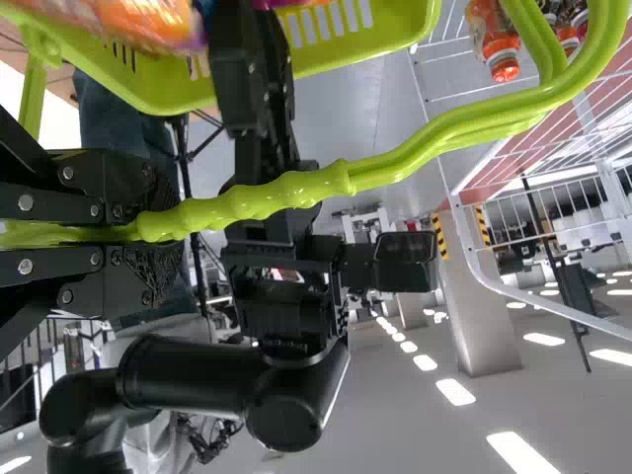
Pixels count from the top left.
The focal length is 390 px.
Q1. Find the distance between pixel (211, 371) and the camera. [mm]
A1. The distance from the camera to pixel (211, 371) is 388 millimetres.

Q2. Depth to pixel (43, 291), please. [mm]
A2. The range from the camera to pixel (43, 291) is 135 millimetres.

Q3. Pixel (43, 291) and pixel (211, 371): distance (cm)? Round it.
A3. Pixel (43, 291) and pixel (211, 371) are 28 centimetres apart.

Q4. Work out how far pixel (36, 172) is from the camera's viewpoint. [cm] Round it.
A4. Along the camera's viewing axis, pixel (36, 172) is 13 centimetres out.

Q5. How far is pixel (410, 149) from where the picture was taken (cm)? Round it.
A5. The distance between the lens and pixel (410, 149) is 18 centimetres.

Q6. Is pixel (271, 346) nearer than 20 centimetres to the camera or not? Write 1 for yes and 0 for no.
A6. 0

